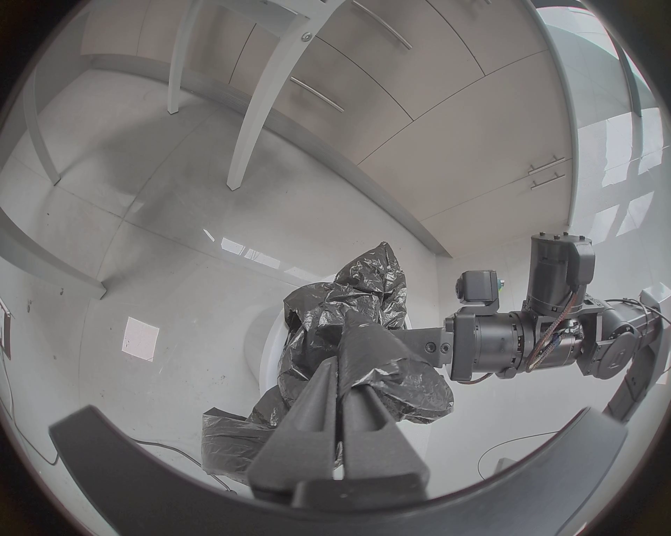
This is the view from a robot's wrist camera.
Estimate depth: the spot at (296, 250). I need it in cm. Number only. 46.2
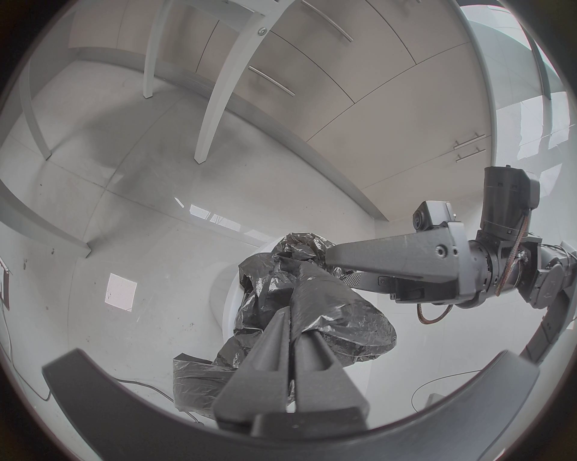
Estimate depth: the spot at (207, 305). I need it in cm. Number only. 32.4
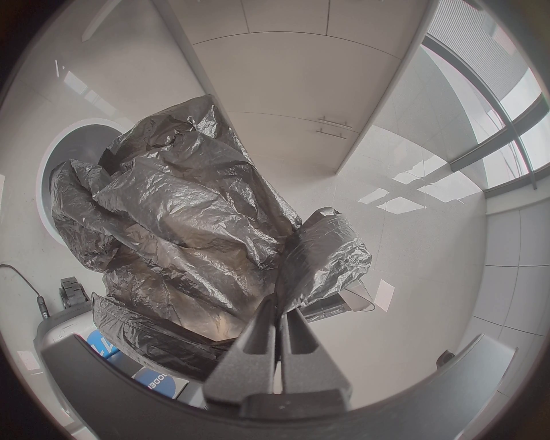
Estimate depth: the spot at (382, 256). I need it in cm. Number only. 82.5
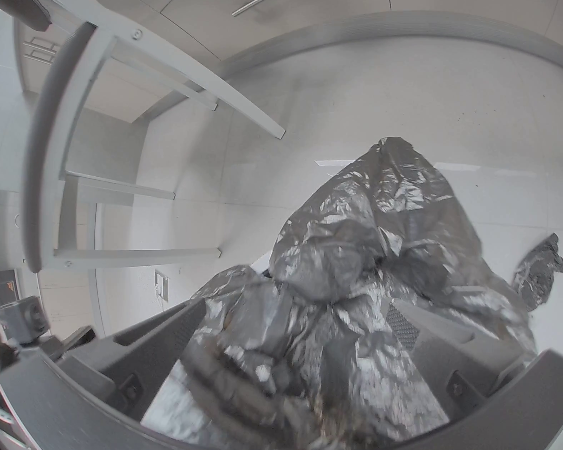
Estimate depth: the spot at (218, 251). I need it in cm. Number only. 50.6
